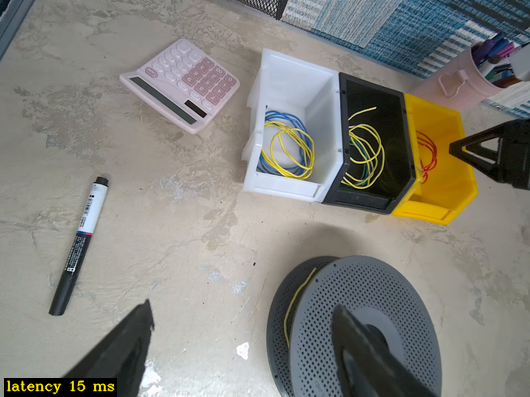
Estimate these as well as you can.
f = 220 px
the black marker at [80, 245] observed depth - 0.25 meters
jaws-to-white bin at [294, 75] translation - Right by 0.08 meters / up by 0.08 meters / forward by 0.31 meters
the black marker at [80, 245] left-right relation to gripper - Left
